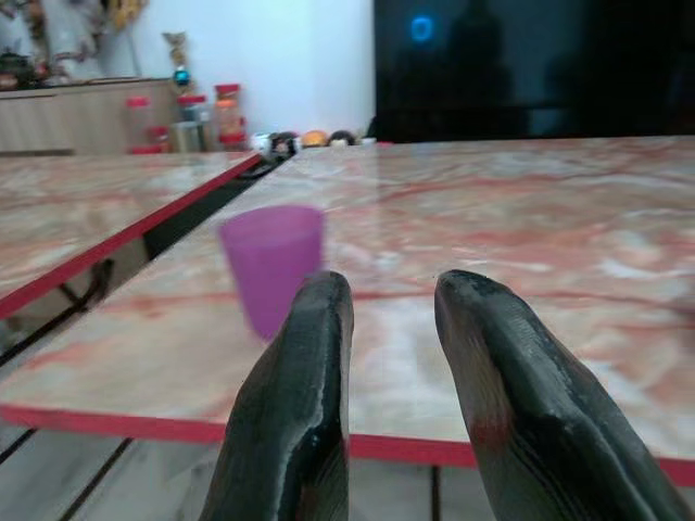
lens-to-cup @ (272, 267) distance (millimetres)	275
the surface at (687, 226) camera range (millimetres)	452
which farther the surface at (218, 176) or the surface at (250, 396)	surface at (218, 176)
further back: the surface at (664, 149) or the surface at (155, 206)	surface at (664, 149)
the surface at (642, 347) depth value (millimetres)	277
